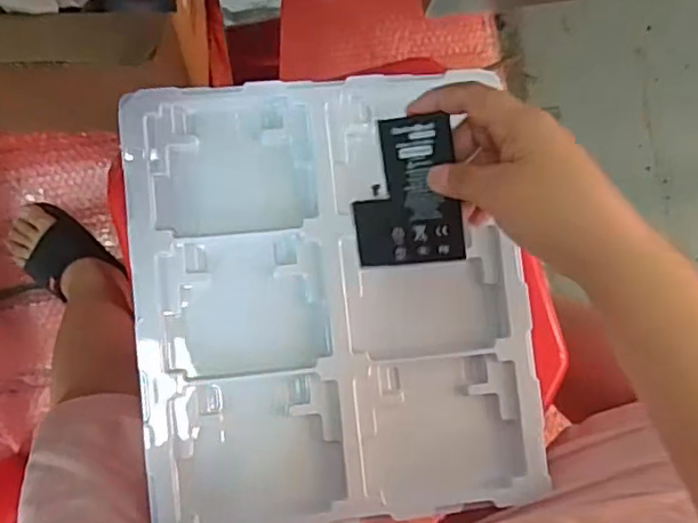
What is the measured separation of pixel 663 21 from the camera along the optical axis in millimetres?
1090

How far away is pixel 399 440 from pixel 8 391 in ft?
2.164

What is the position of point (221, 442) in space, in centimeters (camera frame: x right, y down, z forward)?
(-8.9, 12.6, 46.1)

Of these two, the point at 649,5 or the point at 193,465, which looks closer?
the point at 193,465

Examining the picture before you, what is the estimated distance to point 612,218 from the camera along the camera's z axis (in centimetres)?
31.6

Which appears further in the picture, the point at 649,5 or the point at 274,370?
the point at 649,5

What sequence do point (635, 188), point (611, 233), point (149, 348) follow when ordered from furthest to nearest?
1. point (635, 188)
2. point (149, 348)
3. point (611, 233)

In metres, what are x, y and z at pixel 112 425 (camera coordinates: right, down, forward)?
(-0.190, 0.131, 0.529)

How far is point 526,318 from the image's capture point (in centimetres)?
48.8

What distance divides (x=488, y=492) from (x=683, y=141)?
2.663 ft

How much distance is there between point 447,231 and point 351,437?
16.4 centimetres

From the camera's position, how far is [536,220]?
0.334 m

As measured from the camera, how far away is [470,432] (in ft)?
1.595

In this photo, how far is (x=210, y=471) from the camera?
1.501ft

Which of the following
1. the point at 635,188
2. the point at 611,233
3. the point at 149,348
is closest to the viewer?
the point at 611,233

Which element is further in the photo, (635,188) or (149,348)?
(635,188)

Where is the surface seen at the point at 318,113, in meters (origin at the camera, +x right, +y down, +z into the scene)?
(-0.023, -0.108, 0.488)

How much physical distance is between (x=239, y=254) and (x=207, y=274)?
0.027 m

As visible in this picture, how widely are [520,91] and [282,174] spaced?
0.697m

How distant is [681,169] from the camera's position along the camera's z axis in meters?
1.059

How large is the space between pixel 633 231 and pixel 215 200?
0.948 ft

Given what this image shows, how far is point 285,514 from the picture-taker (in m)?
0.456

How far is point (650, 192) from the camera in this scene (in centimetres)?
105.5
